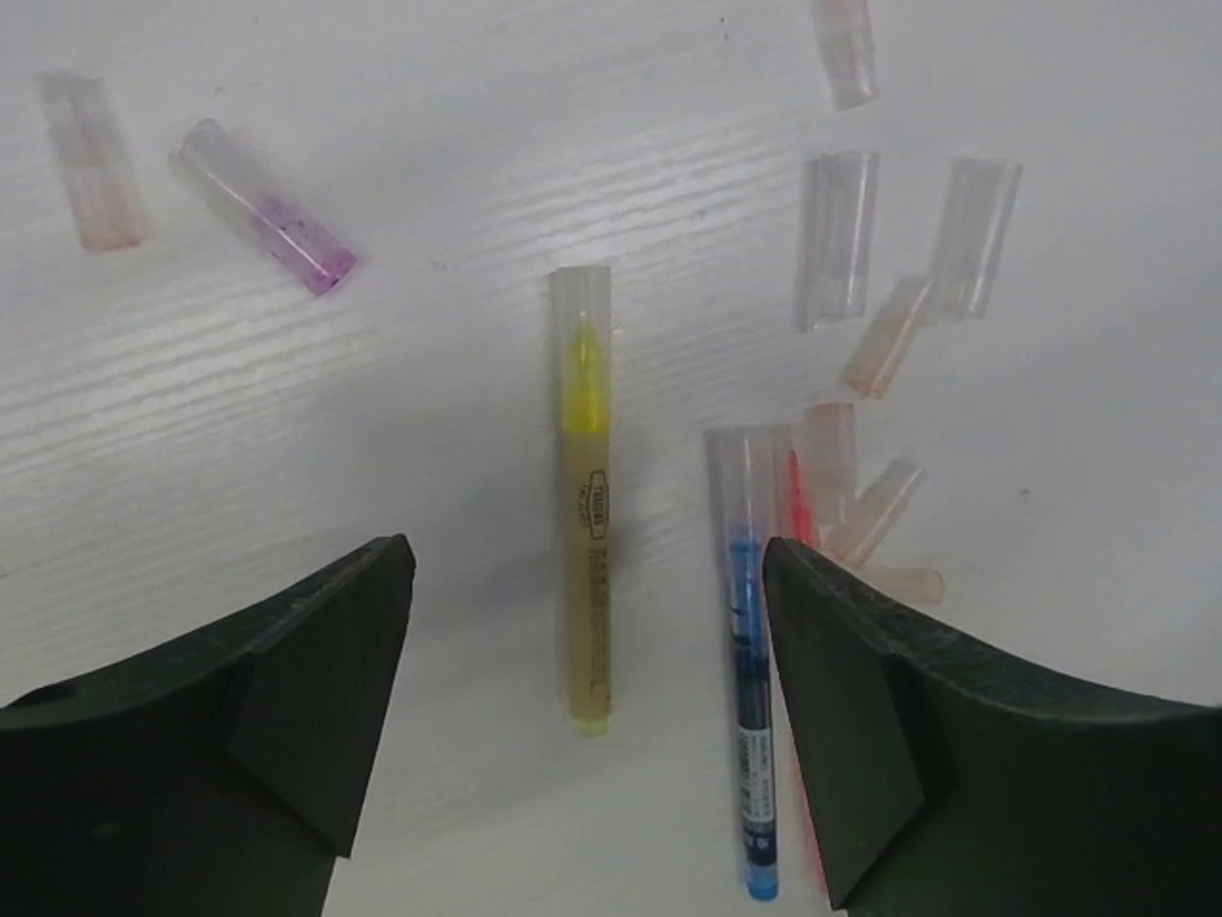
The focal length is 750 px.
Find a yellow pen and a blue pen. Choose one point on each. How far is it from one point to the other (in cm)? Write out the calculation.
Yellow pen: at (579, 287), depth: about 17.8 cm
Blue pen: at (745, 447), depth: about 19.5 cm
Difference across the image: about 5.7 cm
Depth difference = 19.5 - 17.8 = 1.7 cm
Total distance = sqrt(difference across the image^2 + depth difference^2) = sqrt(5.7^2 + 1.7^2) = 5.9 cm
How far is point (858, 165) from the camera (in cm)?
18.7
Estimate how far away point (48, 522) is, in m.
0.16
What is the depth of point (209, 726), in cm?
8.0
